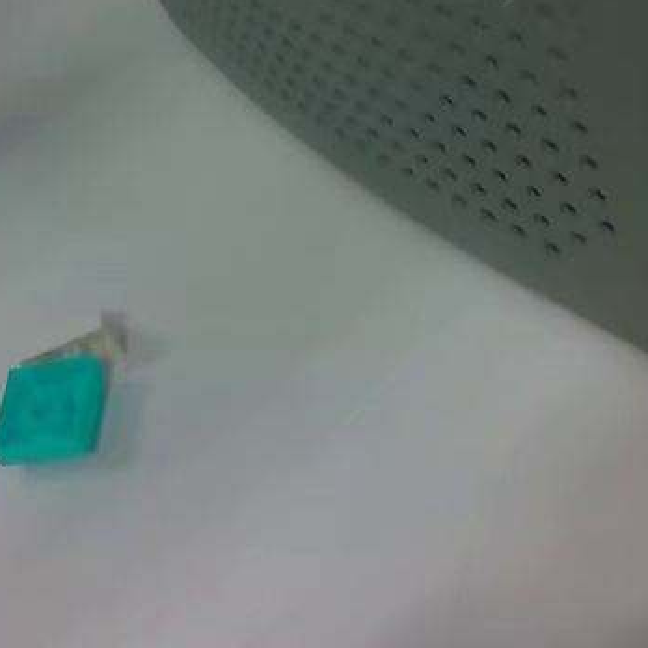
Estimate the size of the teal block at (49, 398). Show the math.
True size ≈ 3.2 cm
Edge pixels: (49, 362), (49, 460)
Size in the image = 460 - 362 = 98 px
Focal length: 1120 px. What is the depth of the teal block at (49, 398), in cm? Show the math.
Distance from the camera = focal length · true size / size in the image = 1120 · 3.2 / 98 = 36.6 cm
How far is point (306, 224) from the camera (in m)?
0.373
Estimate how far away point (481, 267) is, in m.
0.330
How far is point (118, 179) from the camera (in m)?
0.433
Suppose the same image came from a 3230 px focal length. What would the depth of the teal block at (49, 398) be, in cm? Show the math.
Distance from the camera = focal length · true size / size in the image = 3230 · 3.2 / 98 = 105.5 cm
